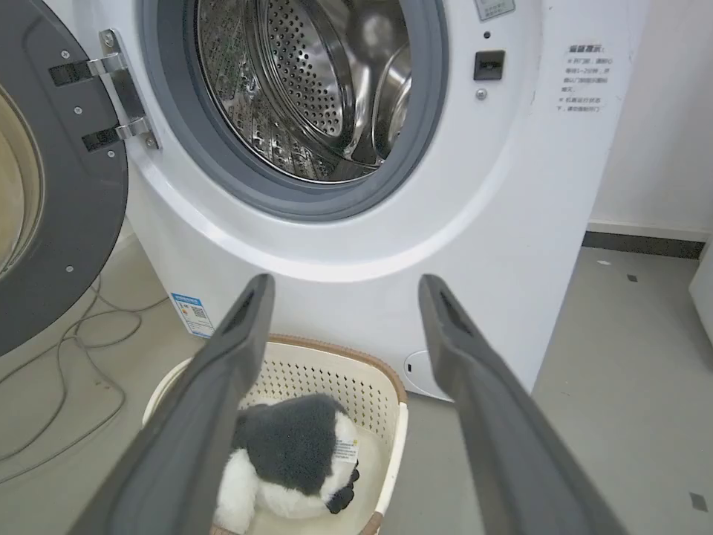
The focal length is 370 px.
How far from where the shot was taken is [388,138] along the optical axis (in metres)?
0.731

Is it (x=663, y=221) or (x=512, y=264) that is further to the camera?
(x=663, y=221)

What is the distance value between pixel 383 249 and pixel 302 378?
0.795 feet

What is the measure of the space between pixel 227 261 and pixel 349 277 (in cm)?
19.2

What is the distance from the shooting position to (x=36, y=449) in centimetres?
57.2

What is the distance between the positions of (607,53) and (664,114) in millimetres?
573

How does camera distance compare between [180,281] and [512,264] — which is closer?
[512,264]

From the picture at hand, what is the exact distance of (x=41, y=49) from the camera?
13.35 inches

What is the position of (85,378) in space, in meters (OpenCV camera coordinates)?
(-0.538, 0.221, 0.689)

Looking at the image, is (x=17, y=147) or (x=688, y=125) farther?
(x=688, y=125)

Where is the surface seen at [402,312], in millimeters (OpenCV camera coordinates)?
(59, 57, 467)

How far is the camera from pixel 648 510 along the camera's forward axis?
445 millimetres

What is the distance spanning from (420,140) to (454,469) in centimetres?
43.6

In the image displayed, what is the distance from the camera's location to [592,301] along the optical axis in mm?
734

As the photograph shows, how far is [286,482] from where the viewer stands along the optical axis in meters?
0.404

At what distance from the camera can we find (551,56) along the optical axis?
26.2 centimetres

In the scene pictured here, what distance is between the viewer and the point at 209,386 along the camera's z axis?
74 mm
